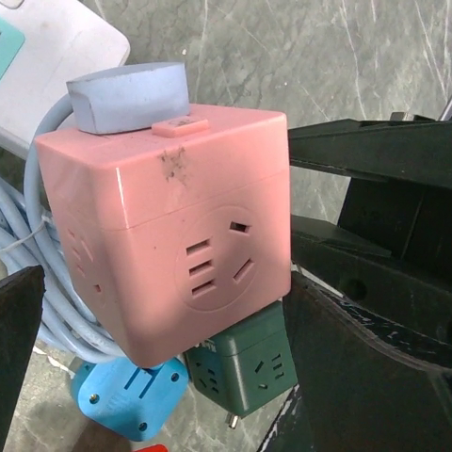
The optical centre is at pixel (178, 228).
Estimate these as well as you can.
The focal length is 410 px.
Determine the 3D coordinates of the blue plug in the camera frame, defined as x right, y up, z backward, and express them in centimetres.
[-3.1, -10.2, -24.8]
so where's the pink cube socket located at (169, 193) relative to the camera? x, y, z please, in centimetres, axes x right, y up, z backward.
[-0.2, 0.8, -9.7]
